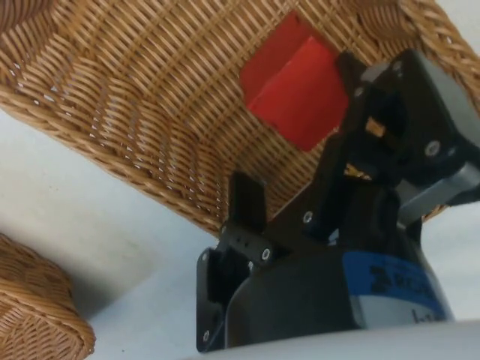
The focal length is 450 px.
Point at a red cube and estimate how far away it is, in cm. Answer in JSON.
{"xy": [295, 91], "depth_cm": 24.2}
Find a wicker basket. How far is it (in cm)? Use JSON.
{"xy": [134, 120], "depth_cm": 28.7}
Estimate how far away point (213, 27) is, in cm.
27.9
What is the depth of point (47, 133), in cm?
25.3
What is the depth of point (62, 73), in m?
0.27
